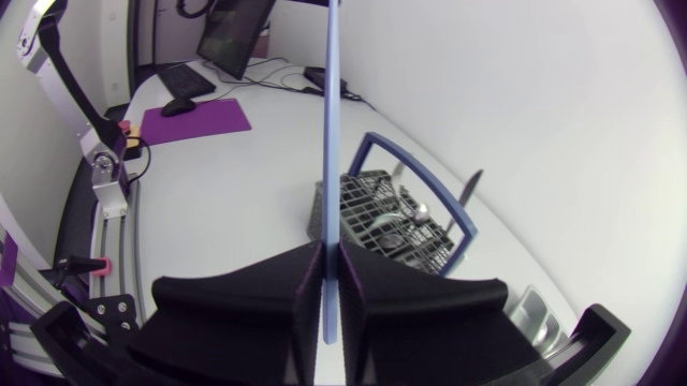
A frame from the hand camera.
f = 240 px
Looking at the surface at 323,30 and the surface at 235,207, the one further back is the surface at 323,30.
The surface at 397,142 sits 84.0 centimeters from the camera.
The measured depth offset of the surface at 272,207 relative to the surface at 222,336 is 43.6 centimeters.
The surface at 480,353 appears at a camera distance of 3.0 centimeters.
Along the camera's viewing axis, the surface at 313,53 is 137.4 centimeters out.
